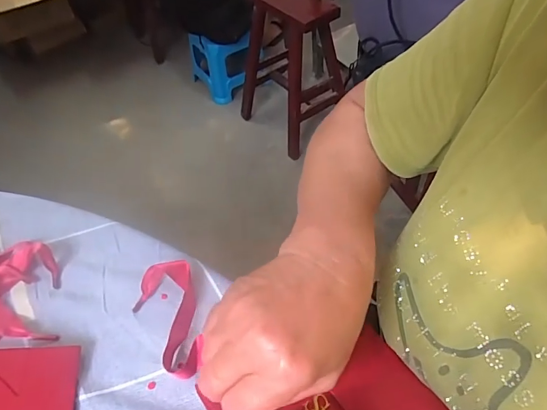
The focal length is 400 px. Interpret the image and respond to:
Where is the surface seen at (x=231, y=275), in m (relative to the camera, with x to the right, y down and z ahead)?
(-0.161, 0.273, 1.561)

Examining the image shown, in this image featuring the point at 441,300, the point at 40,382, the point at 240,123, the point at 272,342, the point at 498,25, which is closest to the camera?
the point at 272,342

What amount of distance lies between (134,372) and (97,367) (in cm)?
3.1

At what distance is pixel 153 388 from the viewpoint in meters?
0.302

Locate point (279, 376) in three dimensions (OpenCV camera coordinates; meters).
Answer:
(0.003, 0.085, 0.198)

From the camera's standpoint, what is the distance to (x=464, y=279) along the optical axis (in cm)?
23.9

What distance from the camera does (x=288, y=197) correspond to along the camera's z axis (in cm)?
166.9

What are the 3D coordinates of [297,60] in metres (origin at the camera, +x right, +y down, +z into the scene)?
(0.085, -0.506, 1.434)

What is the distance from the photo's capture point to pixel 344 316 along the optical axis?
0.221m

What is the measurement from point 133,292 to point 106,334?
1.54 inches

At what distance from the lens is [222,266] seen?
158.7cm

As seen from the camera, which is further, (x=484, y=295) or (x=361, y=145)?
(x=361, y=145)

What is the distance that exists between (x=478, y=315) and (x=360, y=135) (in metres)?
0.174

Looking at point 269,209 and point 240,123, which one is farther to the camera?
point 240,123

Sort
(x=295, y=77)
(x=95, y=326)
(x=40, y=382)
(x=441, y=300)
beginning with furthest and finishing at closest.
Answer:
1. (x=295, y=77)
2. (x=95, y=326)
3. (x=40, y=382)
4. (x=441, y=300)

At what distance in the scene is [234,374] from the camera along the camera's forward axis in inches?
8.29

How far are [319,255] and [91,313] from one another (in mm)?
220

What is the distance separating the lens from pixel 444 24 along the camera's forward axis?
0.283 meters

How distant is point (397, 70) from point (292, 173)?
1378 mm

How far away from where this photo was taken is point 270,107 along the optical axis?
1.885m

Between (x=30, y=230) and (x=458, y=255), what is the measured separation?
1.291ft

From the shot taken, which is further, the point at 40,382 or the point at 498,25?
the point at 40,382

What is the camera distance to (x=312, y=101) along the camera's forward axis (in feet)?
5.247
